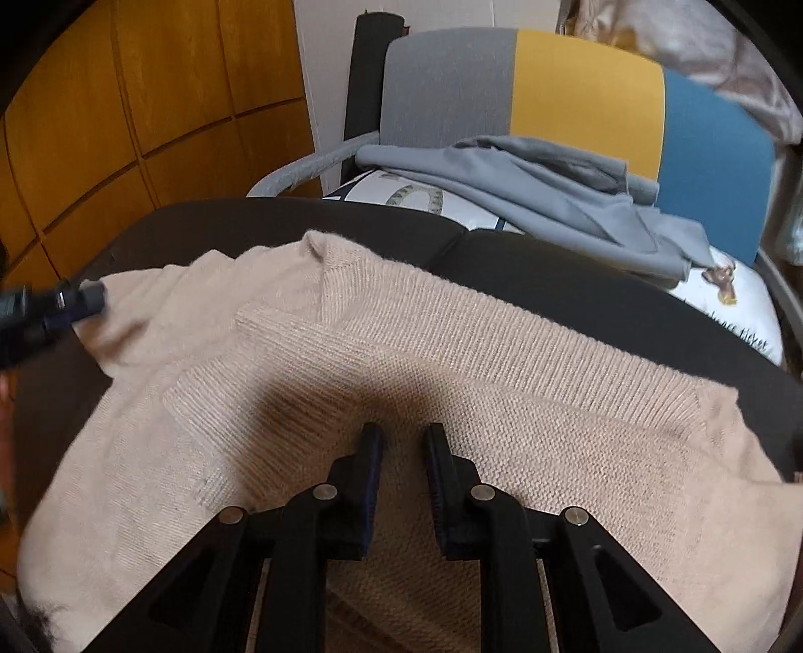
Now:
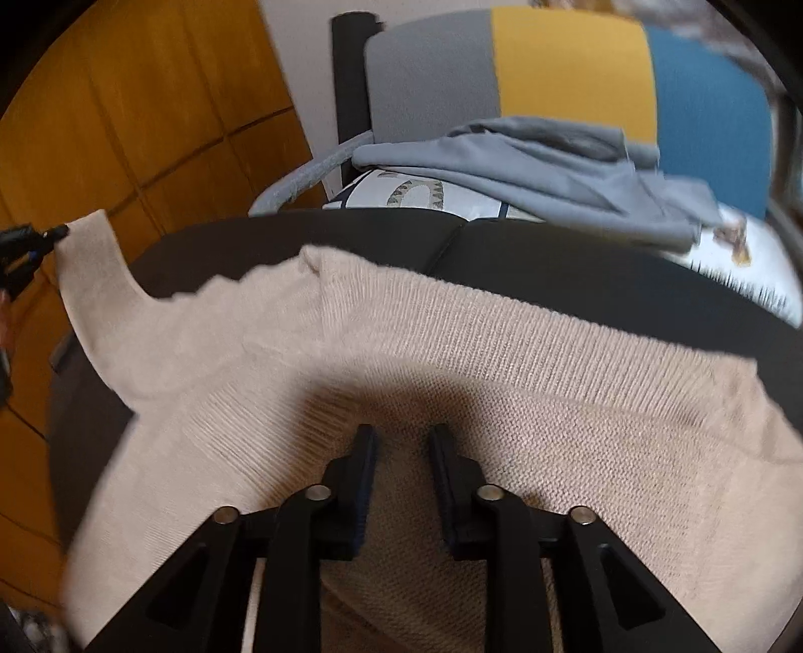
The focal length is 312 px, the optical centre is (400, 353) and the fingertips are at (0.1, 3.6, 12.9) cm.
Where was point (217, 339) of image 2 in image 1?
[208, 313]
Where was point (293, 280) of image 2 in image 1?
[293, 263]
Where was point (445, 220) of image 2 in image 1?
[448, 226]
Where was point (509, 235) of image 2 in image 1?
[510, 247]
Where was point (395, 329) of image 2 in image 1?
[398, 322]
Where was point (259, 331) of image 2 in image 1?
[254, 309]
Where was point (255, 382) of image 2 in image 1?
[245, 359]
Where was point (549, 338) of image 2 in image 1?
[549, 347]
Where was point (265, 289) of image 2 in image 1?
[263, 269]
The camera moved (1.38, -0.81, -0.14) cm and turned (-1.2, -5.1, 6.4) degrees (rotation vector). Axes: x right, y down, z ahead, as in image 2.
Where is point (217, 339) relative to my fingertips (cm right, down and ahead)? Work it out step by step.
In image 1: (208, 313)
Lens distortion: too large to triangulate
Estimated depth ~ 21.3 cm
Right of the camera ~ -14.3 cm
Down from the camera ~ -1.1 cm
Offset = (right, down, depth) - fingertips = (-14.3, -1.1, 21.3) - (0.1, 3.6, 12.9) = (-14.4, -4.7, 8.4) cm
Would the fingertips close on that exact spot? no
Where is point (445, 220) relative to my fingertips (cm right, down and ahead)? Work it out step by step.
In image 1: (448, 226)
Lens distortion: too large to triangulate
Estimated depth ~ 28.4 cm
Right of the camera ~ 4.5 cm
Down from the camera ~ -13.0 cm
Offset = (right, down, depth) - fingertips = (4.5, -13.0, 28.4) - (0.1, 3.6, 12.9) = (4.4, -16.6, 15.5) cm
Would the fingertips close on that exact spot? no
